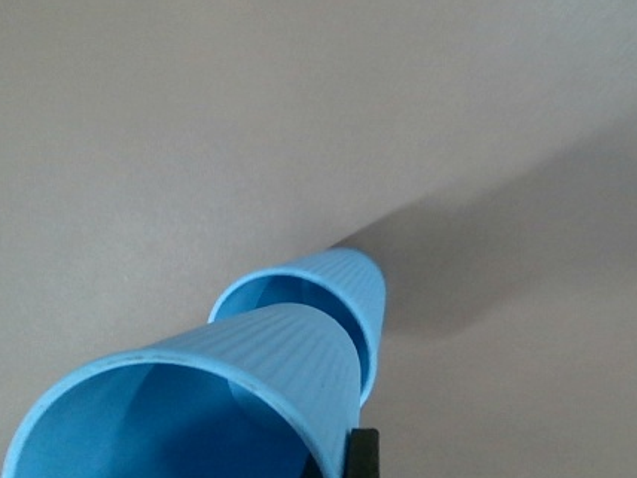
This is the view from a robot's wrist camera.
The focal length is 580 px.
Along the camera's viewing axis, the spot at (600, 63) is twenty-nine centimetres out.
The spot at (177, 60) appears at a camera distance of thirty-six centimetres.
The spot at (61, 29) is at a depth of thirty-seven centimetres.
Between the spot at (137, 69) and the spot at (542, 3), the one more in the foreground is the spot at (542, 3).
From where the picture was taken, the spot at (349, 258) is about thirty-two centimetres away.
From where the picture was taken, the spot at (465, 140) is about thirty-two centimetres away.
